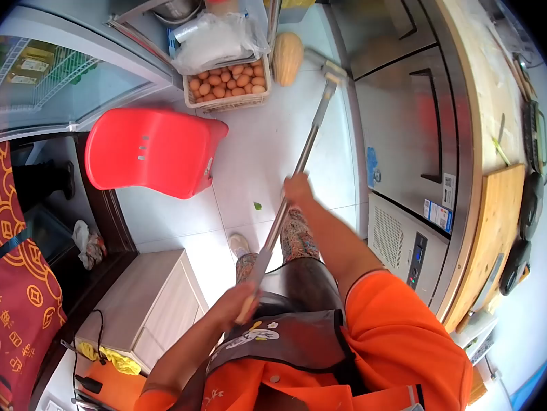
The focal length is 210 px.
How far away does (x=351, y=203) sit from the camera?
1.182 m

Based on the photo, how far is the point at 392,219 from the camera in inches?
32.10

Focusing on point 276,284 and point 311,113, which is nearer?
point 276,284

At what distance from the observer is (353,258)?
323mm

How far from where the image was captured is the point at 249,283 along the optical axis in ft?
1.387

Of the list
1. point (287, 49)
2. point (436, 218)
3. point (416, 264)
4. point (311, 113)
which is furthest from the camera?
point (311, 113)

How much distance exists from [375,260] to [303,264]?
36.1 centimetres

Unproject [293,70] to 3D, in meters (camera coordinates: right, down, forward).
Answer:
(0.106, -0.649, 0.861)

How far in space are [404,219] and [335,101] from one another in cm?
70.5

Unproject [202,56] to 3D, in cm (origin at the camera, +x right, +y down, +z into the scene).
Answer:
(-22.8, -50.2, 54.3)

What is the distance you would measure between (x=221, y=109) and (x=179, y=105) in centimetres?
22.8

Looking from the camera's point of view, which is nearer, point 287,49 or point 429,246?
point 429,246

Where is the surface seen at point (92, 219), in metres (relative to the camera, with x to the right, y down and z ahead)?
(-1.102, 0.073, 0.926)

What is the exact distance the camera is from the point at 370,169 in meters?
0.946

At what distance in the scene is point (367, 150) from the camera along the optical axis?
93.2 centimetres

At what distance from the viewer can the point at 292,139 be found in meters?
1.042

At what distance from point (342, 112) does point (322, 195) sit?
19.35 inches

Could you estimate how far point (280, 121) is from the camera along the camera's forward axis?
100.5 cm

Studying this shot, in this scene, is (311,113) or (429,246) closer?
(429,246)

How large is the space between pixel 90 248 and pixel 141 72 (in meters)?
1.060

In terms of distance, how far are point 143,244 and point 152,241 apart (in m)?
0.086

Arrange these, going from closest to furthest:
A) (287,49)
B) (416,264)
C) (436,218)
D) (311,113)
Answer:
1. (436,218)
2. (416,264)
3. (287,49)
4. (311,113)

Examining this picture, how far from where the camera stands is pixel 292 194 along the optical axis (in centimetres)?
52.5
